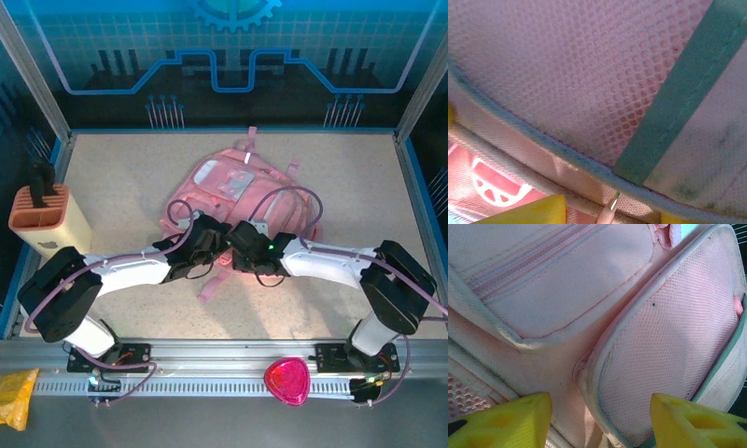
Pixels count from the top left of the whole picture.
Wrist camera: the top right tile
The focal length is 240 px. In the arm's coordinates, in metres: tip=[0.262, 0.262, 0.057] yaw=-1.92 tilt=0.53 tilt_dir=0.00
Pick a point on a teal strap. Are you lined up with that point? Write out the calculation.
Teal strap: pixel (699, 63)
Where the gripper would land: (613, 207)
Offset right in the image ~ 0.029 m
Offset up in the image ~ 0.048 m
Image right, in the arm's axes = (cos(yaw), sin(yaw)) = (cos(-1.92), sin(-1.92)) = (-0.342, -0.940)
Image up, in the arm's axes = (-sin(yaw), cos(yaw)) = (0.940, -0.342)
Move = offset right * image right + offset up * image up = 0.029 * (-0.342, -0.940) + 0.048 * (0.940, -0.342) = (0.035, -0.044) m
Target = tip + move = (0.262, 0.262) + (0.035, -0.044) = (0.297, 0.218) m
Distance to move = sqrt(0.035**2 + (-0.044)**2) = 0.056 m
Lined up (within 0.02 m)? 0.056 >= 0.02, so no
